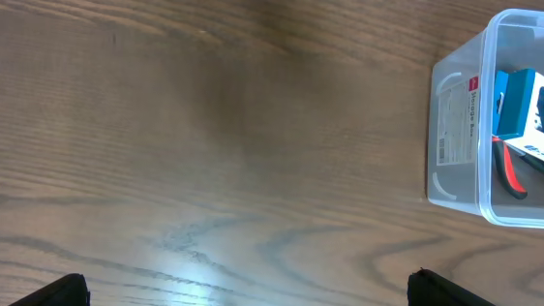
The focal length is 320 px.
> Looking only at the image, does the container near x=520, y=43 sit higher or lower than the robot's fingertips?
higher
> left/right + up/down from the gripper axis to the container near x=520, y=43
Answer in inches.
10.2 in to the right, 2.1 in up
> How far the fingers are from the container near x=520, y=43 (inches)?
approximately 14.7 in
